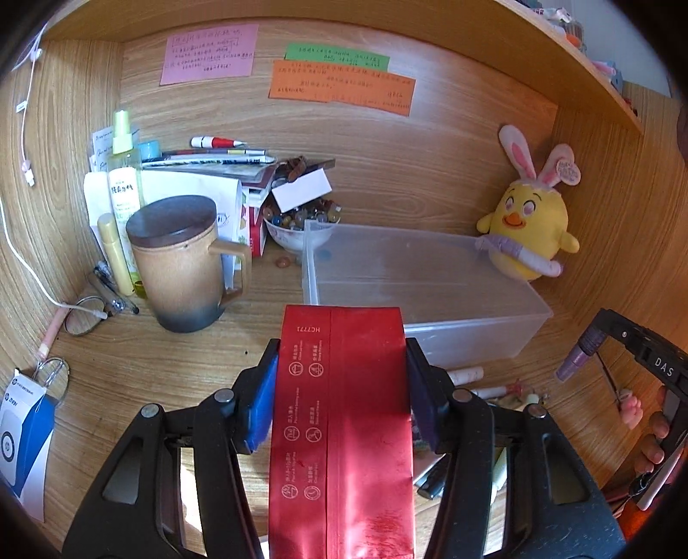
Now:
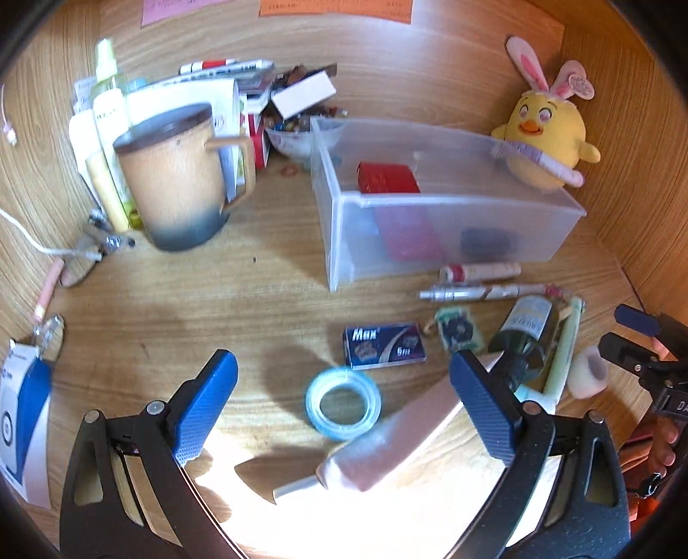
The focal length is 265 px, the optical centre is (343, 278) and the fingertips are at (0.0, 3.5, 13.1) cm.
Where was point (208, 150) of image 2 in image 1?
[211, 253]
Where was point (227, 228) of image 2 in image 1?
[223, 317]
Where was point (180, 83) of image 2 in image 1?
[190, 168]
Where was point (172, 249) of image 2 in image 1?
[174, 330]
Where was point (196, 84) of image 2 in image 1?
[204, 178]
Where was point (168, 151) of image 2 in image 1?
[176, 252]
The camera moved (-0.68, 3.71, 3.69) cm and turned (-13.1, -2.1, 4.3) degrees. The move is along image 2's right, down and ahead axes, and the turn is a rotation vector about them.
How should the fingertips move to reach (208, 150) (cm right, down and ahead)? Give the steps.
Same point in image 1: (211, 253)
Lens distortion: too large to triangulate
Depth by eye: about 16.6 cm
Right of the camera: about -10.4 cm
Down from the camera: about -9.8 cm
Offset = (right, down, depth) - fingertips = (-10.4, -9.8, 16.6) - (0.0, 3.5, 13.1) = (-10.4, -13.3, 3.5) cm
Would closing now pinch that exact spot? no
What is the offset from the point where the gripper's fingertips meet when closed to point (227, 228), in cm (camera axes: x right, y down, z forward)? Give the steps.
Same point in image 1: (223, 317)
Lens distortion: too large to triangulate
Depth by eye: about 23.2 cm
Right of the camera: about -11.1 cm
Down from the camera: about -4.8 cm
Offset = (right, down, depth) - fingertips = (-11.1, -4.8, 23.2) - (0.0, 3.5, 13.1) = (-11.1, -8.3, 10.1) cm
Would closing now pinch that exact spot? no
